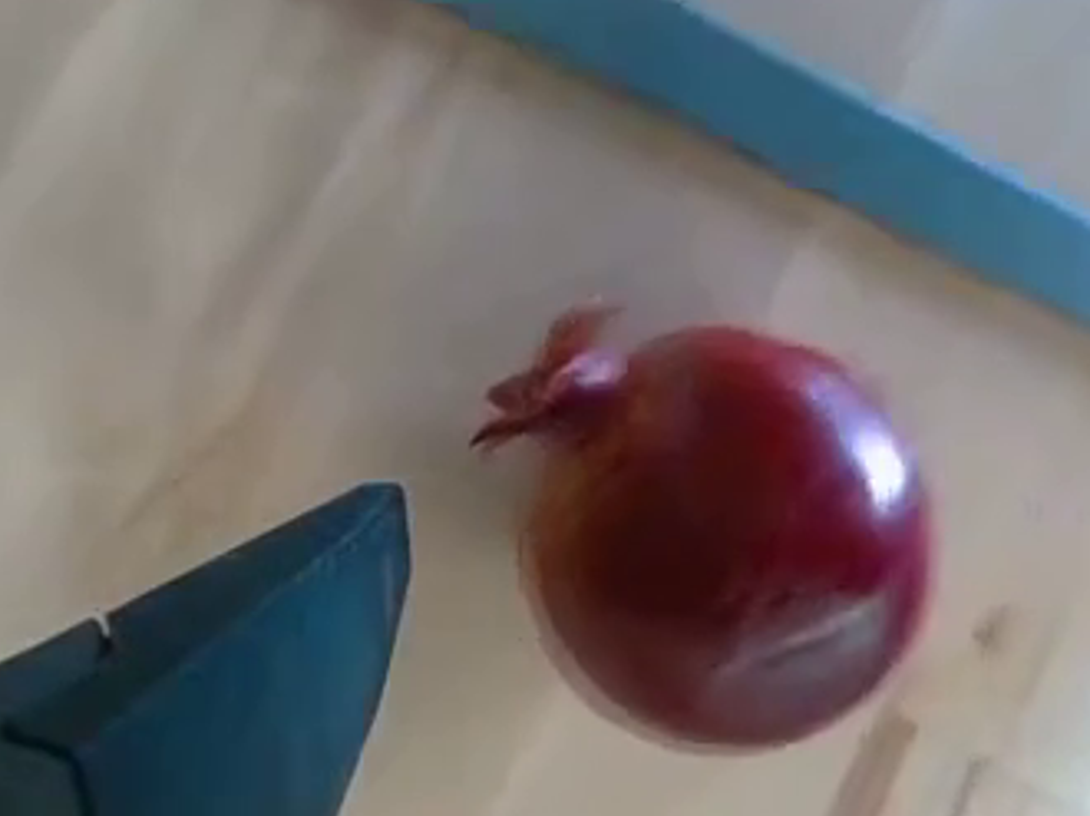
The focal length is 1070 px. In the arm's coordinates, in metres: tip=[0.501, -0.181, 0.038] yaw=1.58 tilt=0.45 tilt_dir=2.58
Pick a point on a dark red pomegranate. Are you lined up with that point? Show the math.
Dark red pomegranate: pixel (728, 530)
Going straight down, the gripper lands at: (805, 517)
Error right in the picture ≈ -0.009 m
Error up in the picture ≈ -0.001 m
Picture right, in the arm's axes = (cos(yaw), sin(yaw)) = (cos(1.58), sin(1.58)) = (-0.009, 1.000)
Picture up, in the arm's axes = (-sin(yaw), cos(yaw)) = (-1.000, -0.009)
Move = error right × picture right + error up × picture up = -0.009 × (-0.009, 1.000) + (-0.001) × (-1.000, -0.009) = (0.001, -0.009) m
Goal = tip + move = (0.501, -0.181) + (0.001, -0.009) = (0.502, -0.190) m
Length of the move = √(0.001² + (-0.009)²) = 0.009 m
Lined up (within 0.02 m)? 0.009 < 0.02, so yes
